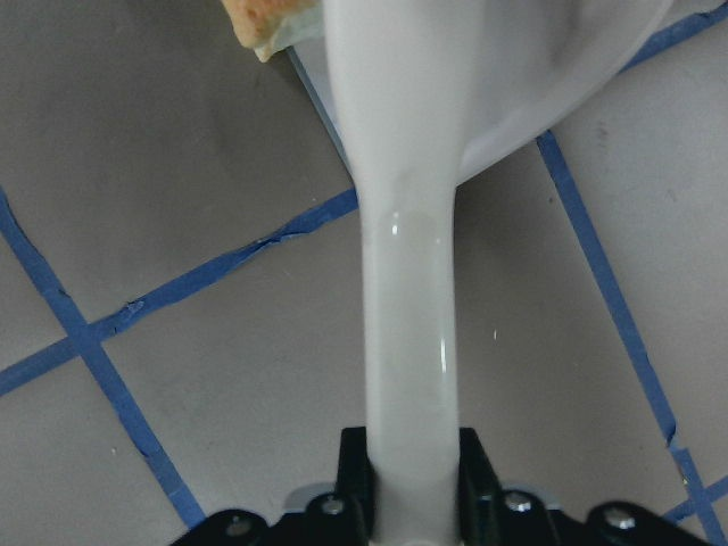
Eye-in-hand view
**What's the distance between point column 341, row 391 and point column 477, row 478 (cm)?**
About 13.8 centimetres

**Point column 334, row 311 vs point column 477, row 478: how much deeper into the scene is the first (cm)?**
About 12.8 centimetres

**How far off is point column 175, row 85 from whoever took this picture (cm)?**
About 23.3 centimetres

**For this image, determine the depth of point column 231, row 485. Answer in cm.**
About 25.7 centimetres

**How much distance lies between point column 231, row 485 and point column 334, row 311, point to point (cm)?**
About 9.9 centimetres

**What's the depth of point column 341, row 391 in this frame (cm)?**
About 26.0 centimetres

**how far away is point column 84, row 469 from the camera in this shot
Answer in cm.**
About 24.7 centimetres

